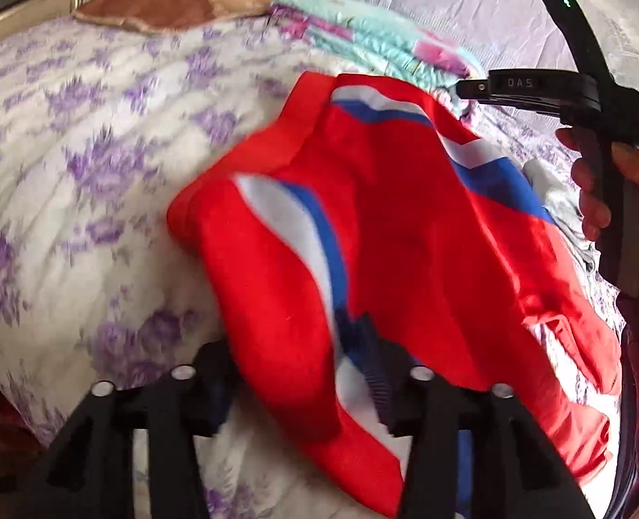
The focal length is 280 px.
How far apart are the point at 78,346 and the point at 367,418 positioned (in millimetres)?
124

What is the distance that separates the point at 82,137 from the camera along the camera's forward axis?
0.122m

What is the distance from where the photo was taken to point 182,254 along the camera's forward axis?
12.3 cm

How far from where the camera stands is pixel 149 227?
0.400 ft

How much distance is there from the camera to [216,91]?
0.215 meters

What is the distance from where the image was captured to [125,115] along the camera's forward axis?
0.152 metres

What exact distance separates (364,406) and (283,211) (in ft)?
0.284

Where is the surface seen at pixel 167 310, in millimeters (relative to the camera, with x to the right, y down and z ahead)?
(-65, 22, 107)

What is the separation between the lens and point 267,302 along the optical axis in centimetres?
9.4

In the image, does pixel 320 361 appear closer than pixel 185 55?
Yes

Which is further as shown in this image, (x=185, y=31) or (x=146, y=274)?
(x=185, y=31)

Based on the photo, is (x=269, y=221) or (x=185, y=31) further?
(x=185, y=31)

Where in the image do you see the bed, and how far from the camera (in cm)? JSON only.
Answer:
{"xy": [76, 156], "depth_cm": 11.8}

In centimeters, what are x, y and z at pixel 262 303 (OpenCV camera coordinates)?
(-1.9, 1.5, 9.3)

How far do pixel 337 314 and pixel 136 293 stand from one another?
8.8 cm

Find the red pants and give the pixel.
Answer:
(395, 235)

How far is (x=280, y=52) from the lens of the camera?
31.7 centimetres

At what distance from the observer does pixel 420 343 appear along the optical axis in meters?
0.121

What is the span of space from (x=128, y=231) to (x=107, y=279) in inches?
1.11
